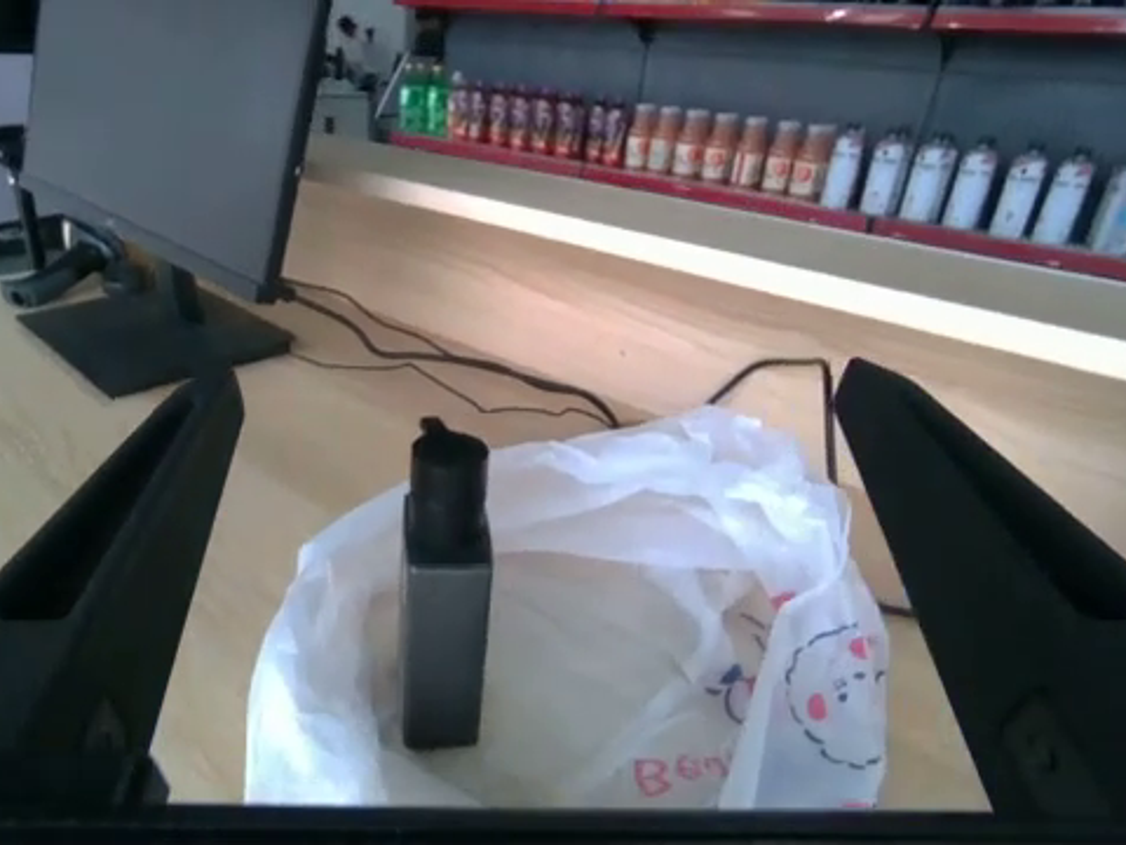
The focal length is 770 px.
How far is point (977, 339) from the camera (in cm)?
40.1
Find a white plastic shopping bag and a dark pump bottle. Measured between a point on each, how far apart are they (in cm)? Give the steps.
White plastic shopping bag: pixel (770, 564), depth ≈ 39.5 cm
Dark pump bottle: pixel (446, 595), depth ≈ 29.5 cm
Gap in the image plane ≈ 16.1 cm
Depth gap = 39.5 − 29.5 = 10.0 cm
Distance = √(gap in the image plane² + depth gap²) = √(16.1² + 10.0²) = 19.0 cm
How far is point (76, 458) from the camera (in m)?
0.529
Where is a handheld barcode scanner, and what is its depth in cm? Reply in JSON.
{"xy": [57, 280], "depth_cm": 78.5}
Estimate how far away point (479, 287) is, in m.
0.705
